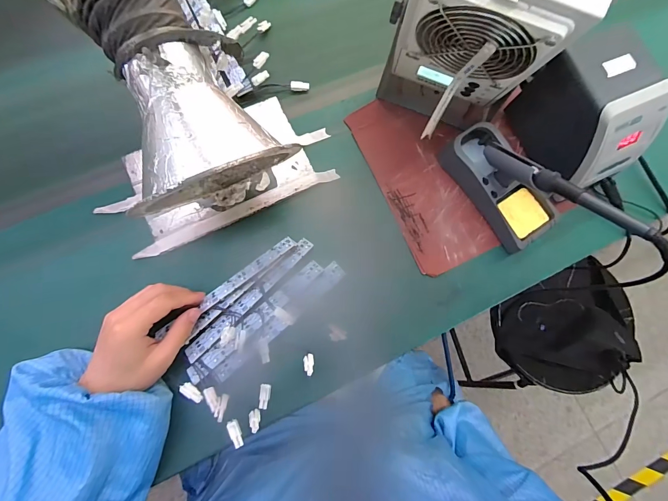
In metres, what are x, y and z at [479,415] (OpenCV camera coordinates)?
(0.264, 0.298, 0.610)

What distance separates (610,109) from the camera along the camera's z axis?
1.199 ft

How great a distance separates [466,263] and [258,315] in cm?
27.5

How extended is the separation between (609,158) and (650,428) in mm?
1301

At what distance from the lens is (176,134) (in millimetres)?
282

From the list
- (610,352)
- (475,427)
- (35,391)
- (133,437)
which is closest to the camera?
(35,391)

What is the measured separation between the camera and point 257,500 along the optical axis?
377 mm

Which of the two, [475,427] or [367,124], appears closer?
[367,124]

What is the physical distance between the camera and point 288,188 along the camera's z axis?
1.451 feet

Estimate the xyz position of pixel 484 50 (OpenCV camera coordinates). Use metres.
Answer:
(0.142, -0.189, 0.318)

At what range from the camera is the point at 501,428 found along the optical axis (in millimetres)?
1112

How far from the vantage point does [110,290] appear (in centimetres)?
56.0

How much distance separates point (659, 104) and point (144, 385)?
2.099 feet

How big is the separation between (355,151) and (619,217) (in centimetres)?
30.2

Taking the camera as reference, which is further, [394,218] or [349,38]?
[349,38]

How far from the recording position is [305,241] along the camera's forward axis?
0.422m

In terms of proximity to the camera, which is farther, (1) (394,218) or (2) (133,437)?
(1) (394,218)

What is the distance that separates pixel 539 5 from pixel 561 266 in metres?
0.315

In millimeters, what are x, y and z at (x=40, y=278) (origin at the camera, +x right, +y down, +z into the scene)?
(-426, 41, 490)

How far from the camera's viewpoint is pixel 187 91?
29.1 cm

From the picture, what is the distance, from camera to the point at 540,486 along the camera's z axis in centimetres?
45.4

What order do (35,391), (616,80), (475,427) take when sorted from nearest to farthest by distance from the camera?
(35,391) → (616,80) → (475,427)

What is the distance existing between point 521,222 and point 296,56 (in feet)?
1.289
